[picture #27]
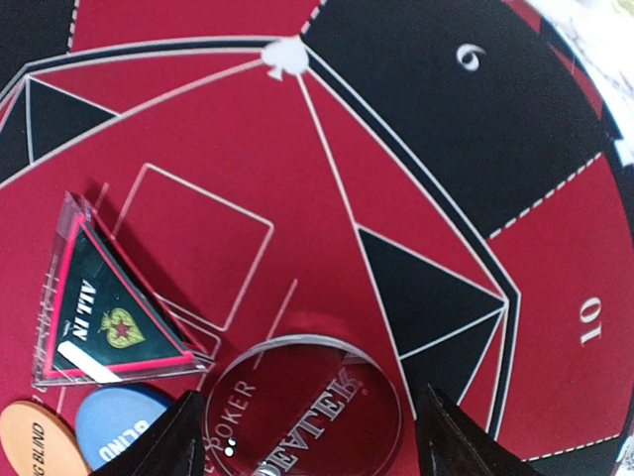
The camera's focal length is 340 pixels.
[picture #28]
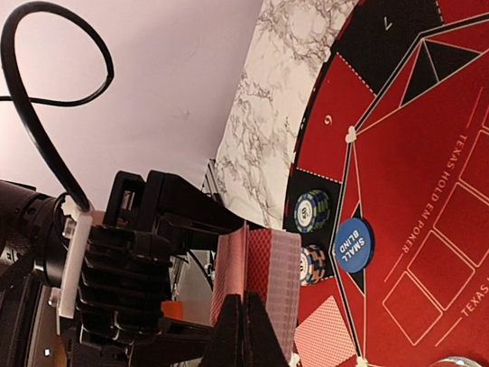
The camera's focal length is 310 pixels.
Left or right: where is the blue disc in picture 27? left
